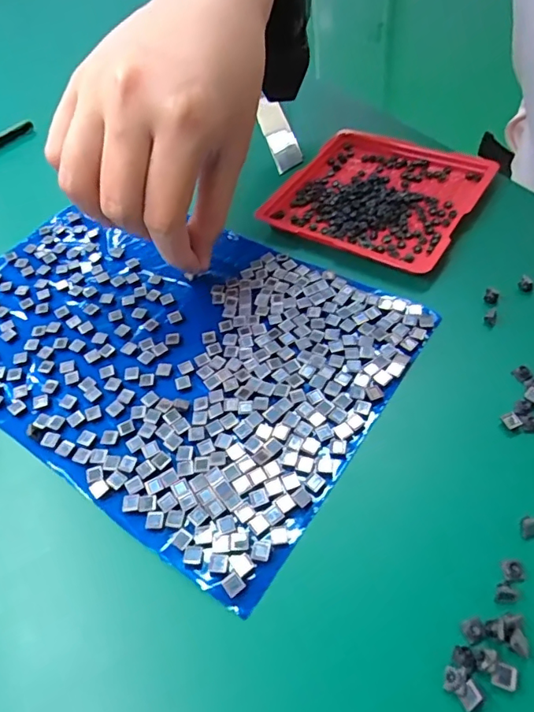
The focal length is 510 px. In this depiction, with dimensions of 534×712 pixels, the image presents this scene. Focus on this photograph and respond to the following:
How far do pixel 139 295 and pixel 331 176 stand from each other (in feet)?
0.453

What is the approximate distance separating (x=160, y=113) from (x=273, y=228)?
0.324ft

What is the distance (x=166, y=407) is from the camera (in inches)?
8.30

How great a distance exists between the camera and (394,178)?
11.62 inches

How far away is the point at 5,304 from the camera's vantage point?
261mm

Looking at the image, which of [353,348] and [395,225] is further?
[395,225]

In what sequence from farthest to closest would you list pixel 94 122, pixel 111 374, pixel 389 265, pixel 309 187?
1. pixel 309 187
2. pixel 389 265
3. pixel 111 374
4. pixel 94 122

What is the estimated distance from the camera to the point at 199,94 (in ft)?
0.624

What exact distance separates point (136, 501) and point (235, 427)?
0.150ft

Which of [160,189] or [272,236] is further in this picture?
[272,236]

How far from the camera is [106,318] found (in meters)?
0.251

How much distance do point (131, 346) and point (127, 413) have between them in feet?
0.112

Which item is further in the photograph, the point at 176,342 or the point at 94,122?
the point at 176,342

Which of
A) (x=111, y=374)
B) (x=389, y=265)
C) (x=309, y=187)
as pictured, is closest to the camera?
(x=111, y=374)

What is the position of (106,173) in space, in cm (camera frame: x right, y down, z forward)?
(-6.4, -7.2, 20.2)

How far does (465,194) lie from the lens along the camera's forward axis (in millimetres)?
278

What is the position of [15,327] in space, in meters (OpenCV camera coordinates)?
(-0.124, -0.014, 0.252)

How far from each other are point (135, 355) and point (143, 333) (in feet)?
0.041

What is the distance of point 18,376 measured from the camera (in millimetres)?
230

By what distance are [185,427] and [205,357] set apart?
1.43 inches

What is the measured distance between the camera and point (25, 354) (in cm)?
23.9

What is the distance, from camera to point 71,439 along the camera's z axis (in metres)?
0.206

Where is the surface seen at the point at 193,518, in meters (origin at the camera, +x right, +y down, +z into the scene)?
(-0.026, 0.058, 0.181)
